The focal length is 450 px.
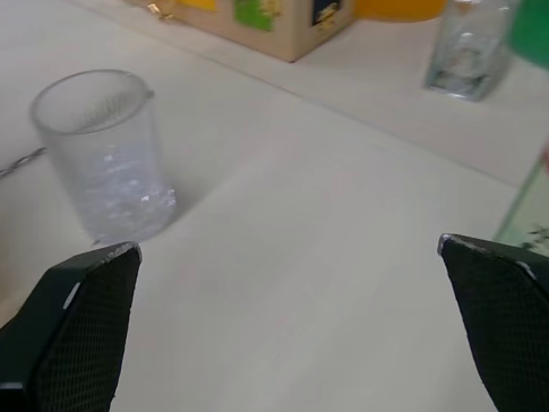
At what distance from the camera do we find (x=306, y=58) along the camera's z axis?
18.35 inches

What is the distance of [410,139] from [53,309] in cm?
35.1

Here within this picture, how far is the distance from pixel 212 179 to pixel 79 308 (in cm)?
27.9

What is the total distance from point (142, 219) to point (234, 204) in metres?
0.068

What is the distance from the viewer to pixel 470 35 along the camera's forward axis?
375mm

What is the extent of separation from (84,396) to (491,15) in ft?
1.301

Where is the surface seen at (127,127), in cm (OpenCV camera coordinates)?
(-8.0, -4.3, 24.0)

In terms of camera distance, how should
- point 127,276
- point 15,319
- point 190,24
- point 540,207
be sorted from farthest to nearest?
point 190,24 > point 540,207 > point 127,276 > point 15,319

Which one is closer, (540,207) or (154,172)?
(540,207)

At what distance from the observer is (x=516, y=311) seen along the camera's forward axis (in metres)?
0.076

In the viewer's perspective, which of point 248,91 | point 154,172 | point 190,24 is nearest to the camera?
point 154,172

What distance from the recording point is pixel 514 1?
365 mm

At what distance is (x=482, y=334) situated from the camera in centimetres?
8.7

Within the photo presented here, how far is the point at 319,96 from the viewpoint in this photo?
418 millimetres

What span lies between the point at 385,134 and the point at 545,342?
325mm

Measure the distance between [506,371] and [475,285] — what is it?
17 mm

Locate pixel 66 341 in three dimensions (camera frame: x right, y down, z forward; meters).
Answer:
(-0.030, 0.019, 0.061)

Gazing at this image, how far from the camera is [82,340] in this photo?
0.066 meters

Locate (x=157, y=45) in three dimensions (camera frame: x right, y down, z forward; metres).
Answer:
(-0.127, -0.175, 0.484)

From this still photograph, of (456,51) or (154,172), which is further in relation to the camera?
(456,51)

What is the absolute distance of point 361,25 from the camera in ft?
1.696

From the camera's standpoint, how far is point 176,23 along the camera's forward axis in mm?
517

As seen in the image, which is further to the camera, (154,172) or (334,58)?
(334,58)
